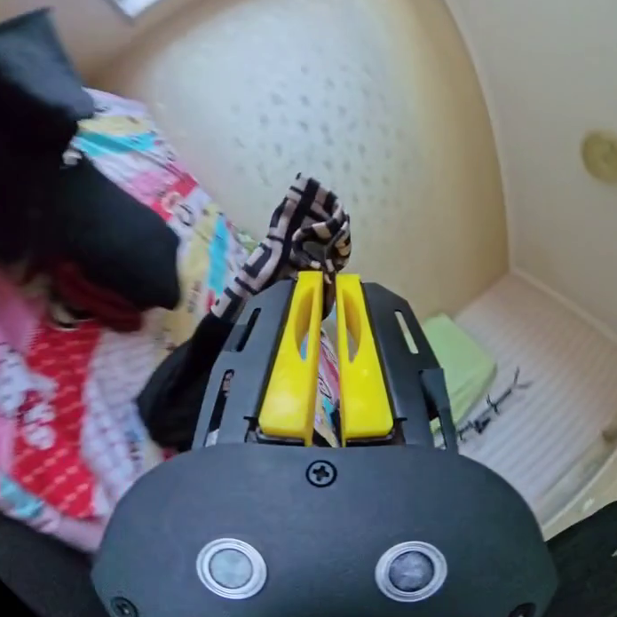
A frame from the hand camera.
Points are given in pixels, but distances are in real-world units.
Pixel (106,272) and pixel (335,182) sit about 145 centimeters from each other.
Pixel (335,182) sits 147 centimeters from the camera.
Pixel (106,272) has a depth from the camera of 33 centimeters.
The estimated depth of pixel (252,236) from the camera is 157 centimeters.
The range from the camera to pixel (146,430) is 35 centimeters.
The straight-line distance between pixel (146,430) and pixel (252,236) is 139 centimeters.
